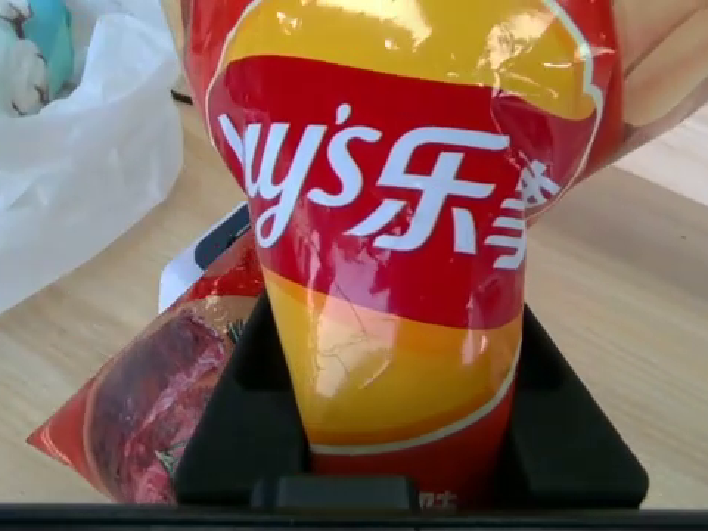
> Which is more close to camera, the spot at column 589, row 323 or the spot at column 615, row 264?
the spot at column 589, row 323
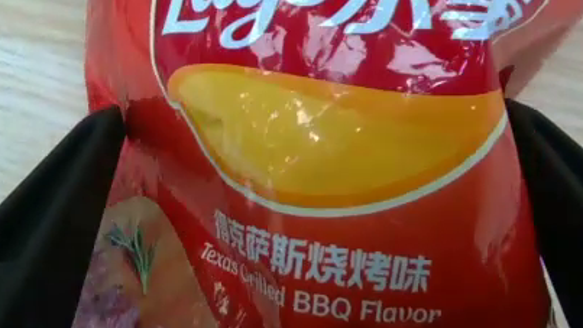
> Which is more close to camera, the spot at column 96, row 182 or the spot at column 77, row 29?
the spot at column 96, row 182
